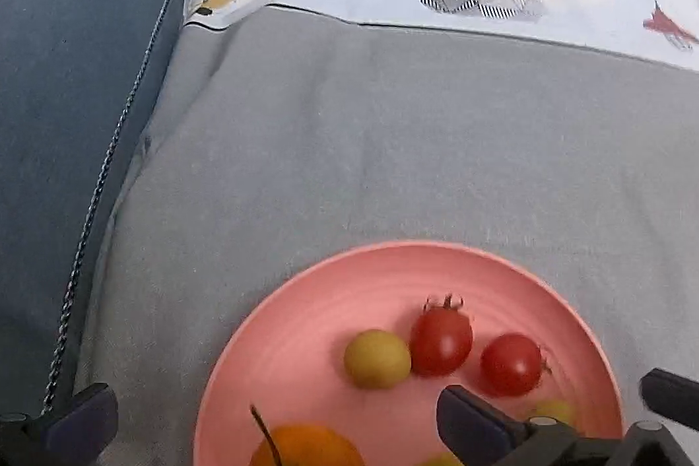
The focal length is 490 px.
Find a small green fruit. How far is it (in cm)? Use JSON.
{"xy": [376, 358], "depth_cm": 21.7}
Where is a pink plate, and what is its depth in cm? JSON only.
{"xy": [280, 364], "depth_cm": 23.3}
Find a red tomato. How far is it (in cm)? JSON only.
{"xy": [442, 334], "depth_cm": 21.7}
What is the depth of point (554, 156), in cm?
29.0
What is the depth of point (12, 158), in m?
0.197
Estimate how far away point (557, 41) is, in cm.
34.4
